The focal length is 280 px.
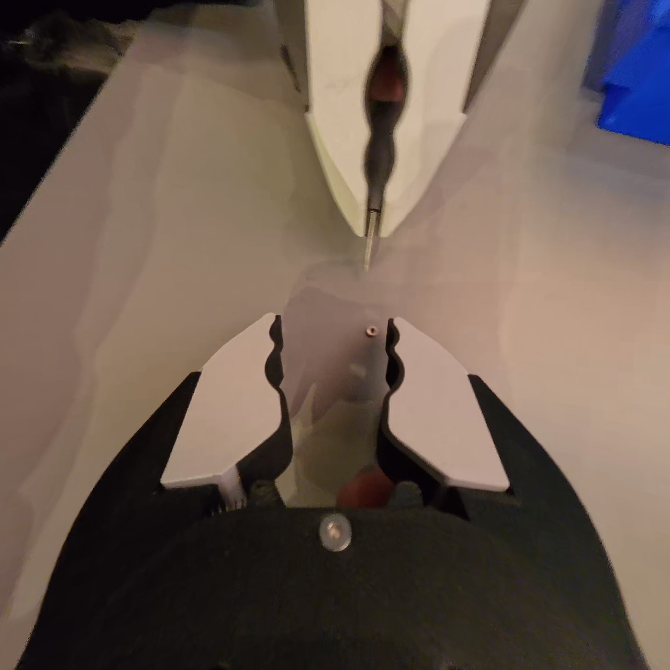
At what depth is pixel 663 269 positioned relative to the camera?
0.513ft

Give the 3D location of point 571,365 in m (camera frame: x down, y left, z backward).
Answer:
(0.016, -0.125, -0.148)

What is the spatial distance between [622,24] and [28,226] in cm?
36.7

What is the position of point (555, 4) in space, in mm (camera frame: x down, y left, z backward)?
(-234, -156, -199)

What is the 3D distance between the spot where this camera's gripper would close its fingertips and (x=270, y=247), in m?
0.065

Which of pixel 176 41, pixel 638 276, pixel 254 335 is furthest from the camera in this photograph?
pixel 176 41

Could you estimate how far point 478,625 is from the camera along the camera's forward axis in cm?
4.1

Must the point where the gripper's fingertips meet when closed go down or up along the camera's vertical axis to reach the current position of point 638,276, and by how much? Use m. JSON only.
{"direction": "up", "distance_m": 0.025}

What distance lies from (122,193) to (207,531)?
0.216 m

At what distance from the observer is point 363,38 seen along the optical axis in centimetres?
10.3

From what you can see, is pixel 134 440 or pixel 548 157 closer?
pixel 134 440

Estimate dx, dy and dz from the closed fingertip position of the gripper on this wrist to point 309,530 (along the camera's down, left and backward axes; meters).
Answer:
(0.043, 0.005, 0.095)

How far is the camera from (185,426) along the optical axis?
0.073 m

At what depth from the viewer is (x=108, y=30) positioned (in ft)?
0.705

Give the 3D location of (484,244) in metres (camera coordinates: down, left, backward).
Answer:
(-0.053, -0.088, -0.165)

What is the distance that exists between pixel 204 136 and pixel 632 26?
24.4 centimetres

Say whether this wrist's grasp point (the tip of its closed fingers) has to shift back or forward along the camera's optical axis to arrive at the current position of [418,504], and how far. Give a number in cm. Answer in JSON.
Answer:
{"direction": "back", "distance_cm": 8.7}

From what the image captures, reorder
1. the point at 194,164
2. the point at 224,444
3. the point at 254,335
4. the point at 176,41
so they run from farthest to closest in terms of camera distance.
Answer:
the point at 176,41, the point at 194,164, the point at 254,335, the point at 224,444

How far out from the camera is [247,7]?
0.693 ft

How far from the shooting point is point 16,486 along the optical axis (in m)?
0.147

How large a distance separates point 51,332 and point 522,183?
0.966ft

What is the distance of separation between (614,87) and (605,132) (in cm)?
2.4

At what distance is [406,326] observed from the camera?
0.118m

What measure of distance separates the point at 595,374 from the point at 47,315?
30.8cm

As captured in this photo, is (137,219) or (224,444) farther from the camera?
(137,219)

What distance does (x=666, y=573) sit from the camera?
12.7cm

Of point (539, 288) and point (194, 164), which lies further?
point (194, 164)
